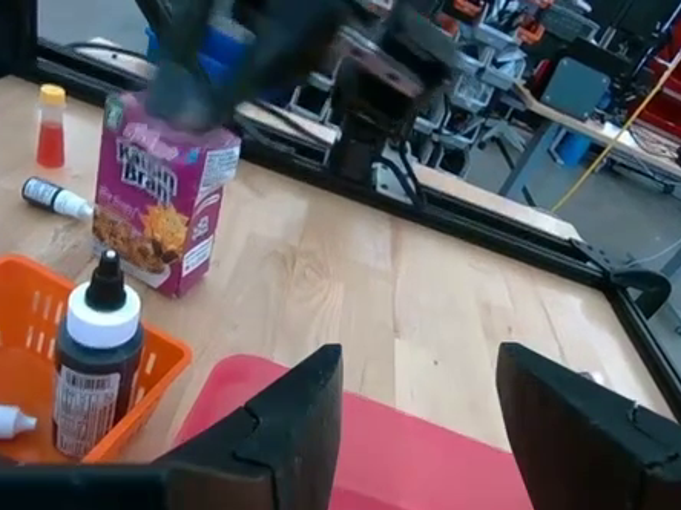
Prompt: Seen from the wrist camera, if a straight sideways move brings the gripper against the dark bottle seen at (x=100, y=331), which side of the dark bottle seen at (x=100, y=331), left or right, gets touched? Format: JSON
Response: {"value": "right"}

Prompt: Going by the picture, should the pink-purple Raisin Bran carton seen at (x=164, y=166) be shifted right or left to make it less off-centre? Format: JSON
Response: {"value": "right"}

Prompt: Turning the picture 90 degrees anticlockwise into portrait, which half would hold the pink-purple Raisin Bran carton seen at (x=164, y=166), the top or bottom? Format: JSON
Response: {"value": "bottom"}

